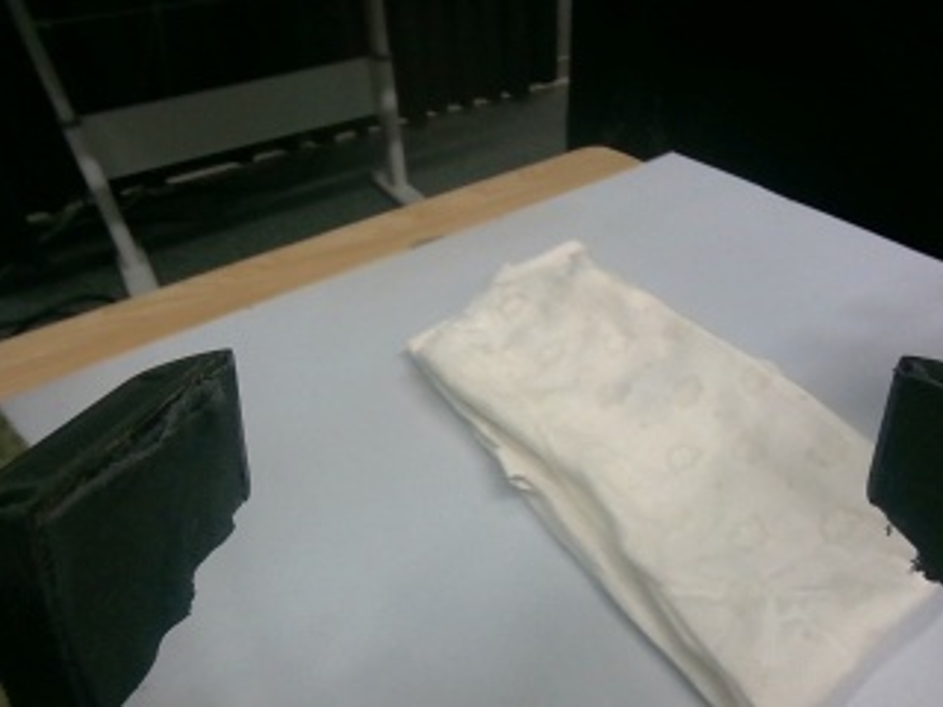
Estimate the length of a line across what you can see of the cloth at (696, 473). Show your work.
Physical size ≈ 24.9 cm
Edge pixels: (510, 265), (862, 657)
Size in pixels = √((862 - 510)² + (657 - 265)²) = 527 px
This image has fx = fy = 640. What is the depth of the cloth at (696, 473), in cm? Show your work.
Depth = focal length · physical size / size in pixels = 640 · 24.9 / 527 = 30.2 cm
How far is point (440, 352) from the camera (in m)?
0.341
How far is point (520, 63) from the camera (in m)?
2.458
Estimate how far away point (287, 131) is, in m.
1.678
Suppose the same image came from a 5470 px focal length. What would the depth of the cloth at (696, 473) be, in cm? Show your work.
Depth = focal length · physical size / size in pixels = 5470 · 24.9 / 527 = 258.4 cm
